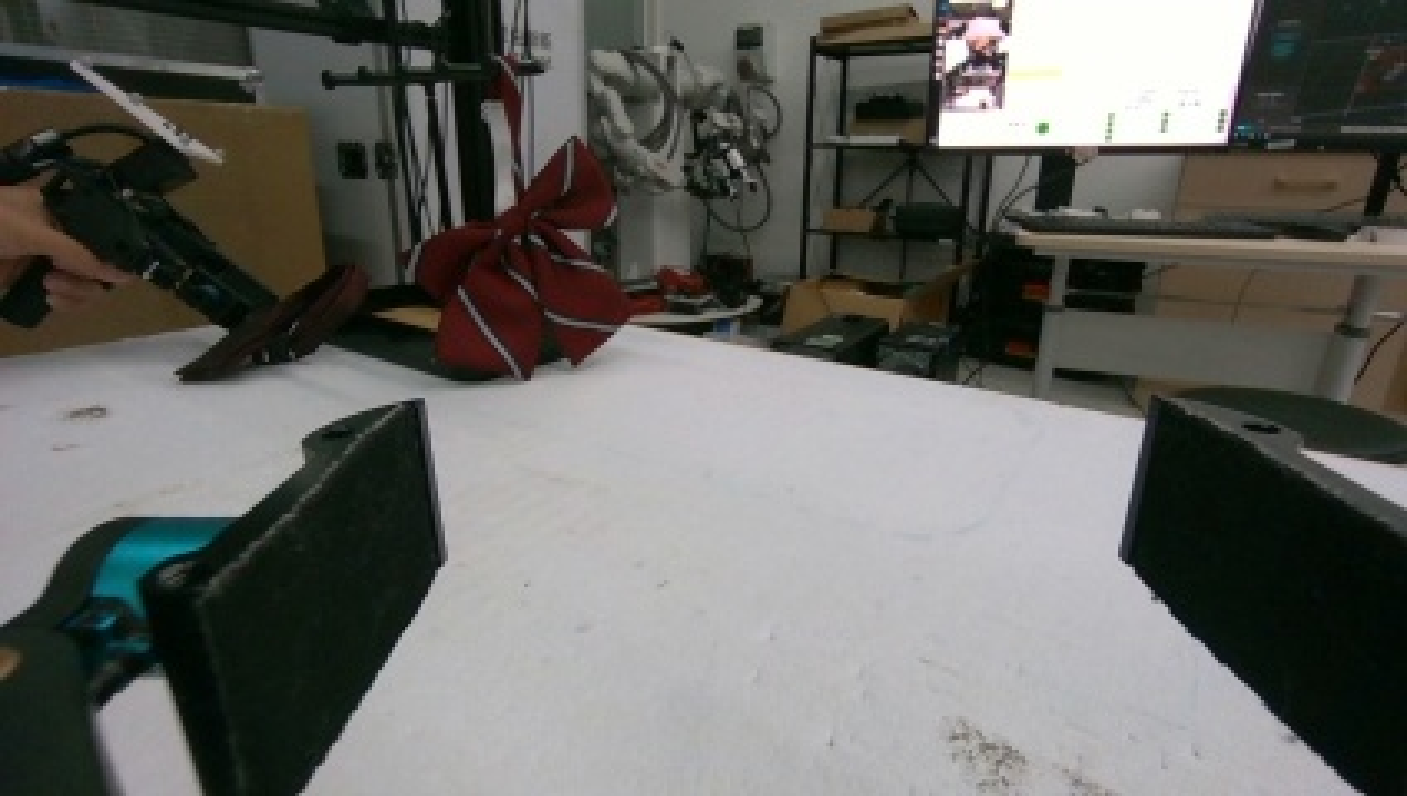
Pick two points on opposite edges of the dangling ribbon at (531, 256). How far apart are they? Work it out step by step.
Real span ≈ 14.7 cm
Endpoints: (477, 368), (585, 148)
Span in the image = √((585 − 477)² + (368 − 148)²) = 245 px
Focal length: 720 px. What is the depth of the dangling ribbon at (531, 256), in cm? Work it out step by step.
Distance from the camera = focal length × real span ÷ span in the image = 720 × 14.7 ÷ 245 = 43.2 cm
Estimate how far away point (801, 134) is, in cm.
336.0
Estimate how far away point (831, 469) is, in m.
0.328
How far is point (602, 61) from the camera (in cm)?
266.6
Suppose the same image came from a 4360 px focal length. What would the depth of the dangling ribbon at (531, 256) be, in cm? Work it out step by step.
Distance from the camera = focal length × real span ÷ span in the image = 4360 × 14.7 ÷ 245 = 261.6 cm
